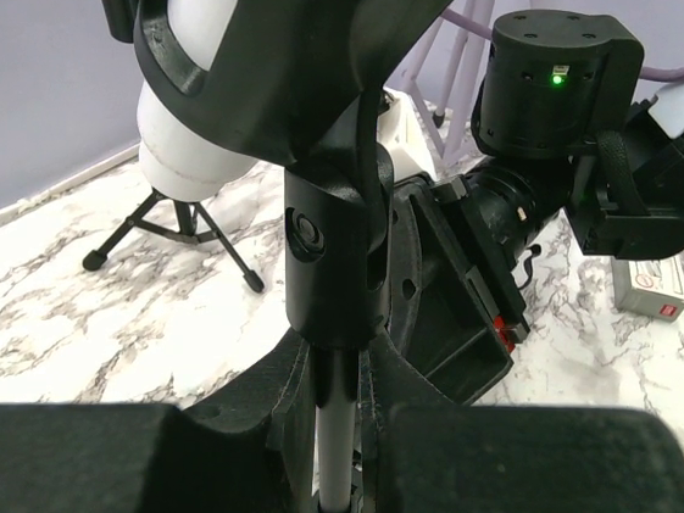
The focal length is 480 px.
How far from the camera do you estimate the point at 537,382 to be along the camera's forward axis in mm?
401

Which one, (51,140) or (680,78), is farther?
(51,140)

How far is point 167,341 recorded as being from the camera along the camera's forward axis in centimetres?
41.7

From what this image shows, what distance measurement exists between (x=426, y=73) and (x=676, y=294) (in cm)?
51.3

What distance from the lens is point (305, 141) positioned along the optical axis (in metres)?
0.080

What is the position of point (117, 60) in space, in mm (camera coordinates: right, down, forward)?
(-271, -237, 588)

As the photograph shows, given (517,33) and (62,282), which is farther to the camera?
(62,282)

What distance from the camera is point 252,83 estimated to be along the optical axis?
0.072 m

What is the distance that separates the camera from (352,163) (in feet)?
0.266

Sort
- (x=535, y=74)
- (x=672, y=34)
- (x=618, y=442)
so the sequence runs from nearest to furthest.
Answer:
(x=618, y=442)
(x=535, y=74)
(x=672, y=34)

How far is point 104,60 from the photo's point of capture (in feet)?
1.884

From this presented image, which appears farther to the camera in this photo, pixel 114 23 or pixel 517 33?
pixel 114 23

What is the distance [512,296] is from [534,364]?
0.741ft

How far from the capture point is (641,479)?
0.030 m

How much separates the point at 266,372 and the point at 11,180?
58.4cm

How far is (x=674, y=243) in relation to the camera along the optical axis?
9.95 inches

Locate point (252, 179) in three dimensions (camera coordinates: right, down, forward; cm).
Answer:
(-10.9, -9.5, 59.7)

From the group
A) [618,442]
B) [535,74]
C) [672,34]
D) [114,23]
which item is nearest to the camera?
[618,442]

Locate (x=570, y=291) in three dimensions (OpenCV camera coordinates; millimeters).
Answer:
(235, 36, 479)

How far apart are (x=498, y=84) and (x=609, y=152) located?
0.070 meters

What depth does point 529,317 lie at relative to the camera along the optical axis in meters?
0.452

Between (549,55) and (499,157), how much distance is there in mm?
63

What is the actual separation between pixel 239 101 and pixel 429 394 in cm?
5.9
